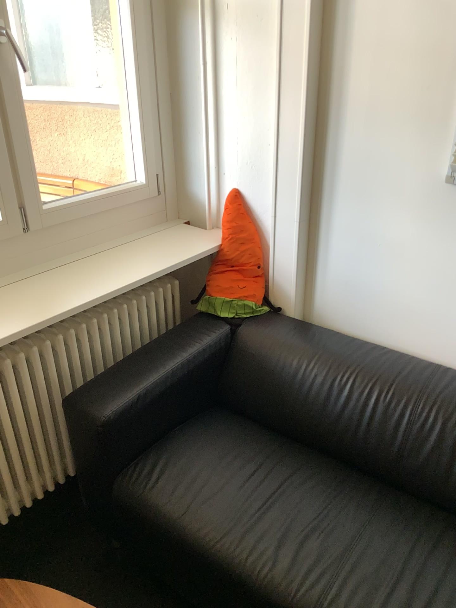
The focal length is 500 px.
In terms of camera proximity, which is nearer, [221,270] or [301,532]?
[301,532]

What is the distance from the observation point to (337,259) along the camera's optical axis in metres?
1.85

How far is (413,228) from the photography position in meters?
1.61

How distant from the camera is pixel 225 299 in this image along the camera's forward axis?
1.96 m

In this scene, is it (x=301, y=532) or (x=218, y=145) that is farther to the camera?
(x=218, y=145)

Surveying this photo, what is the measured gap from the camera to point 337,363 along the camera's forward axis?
1.72m

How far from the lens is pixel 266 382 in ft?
5.90

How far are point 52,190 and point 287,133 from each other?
1629 millimetres

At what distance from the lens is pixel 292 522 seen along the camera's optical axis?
138 centimetres

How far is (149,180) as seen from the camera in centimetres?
216

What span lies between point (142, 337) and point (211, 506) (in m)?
0.77

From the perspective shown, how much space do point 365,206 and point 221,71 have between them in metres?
0.74

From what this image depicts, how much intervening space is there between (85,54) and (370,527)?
2.23m

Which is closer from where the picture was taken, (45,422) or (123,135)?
(45,422)

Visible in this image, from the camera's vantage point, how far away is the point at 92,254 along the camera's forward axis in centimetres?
192

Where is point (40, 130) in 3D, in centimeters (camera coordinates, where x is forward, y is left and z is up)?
(250, 93, 83)

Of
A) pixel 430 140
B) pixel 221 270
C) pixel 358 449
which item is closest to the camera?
pixel 430 140

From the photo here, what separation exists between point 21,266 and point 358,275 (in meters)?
1.19

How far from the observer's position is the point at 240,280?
1975mm

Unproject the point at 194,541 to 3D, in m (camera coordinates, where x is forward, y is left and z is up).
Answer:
(1.37, 0.09, -0.66)

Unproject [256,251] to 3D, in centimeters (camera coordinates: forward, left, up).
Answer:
(201, -12, 18)

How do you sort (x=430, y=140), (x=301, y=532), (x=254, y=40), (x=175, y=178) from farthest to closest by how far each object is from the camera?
(x=175, y=178)
(x=254, y=40)
(x=430, y=140)
(x=301, y=532)

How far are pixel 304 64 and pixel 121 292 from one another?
37.4 inches
